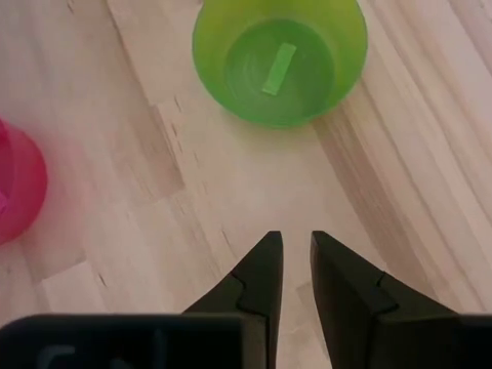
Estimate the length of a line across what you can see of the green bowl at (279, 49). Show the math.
True span ≈ 11.9 cm
Edges: (195, 63), (363, 63)
Span in pixels = 363 - 195 = 168 px
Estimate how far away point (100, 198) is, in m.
0.27
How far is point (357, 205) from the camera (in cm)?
25.7
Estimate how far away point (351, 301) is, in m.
0.07
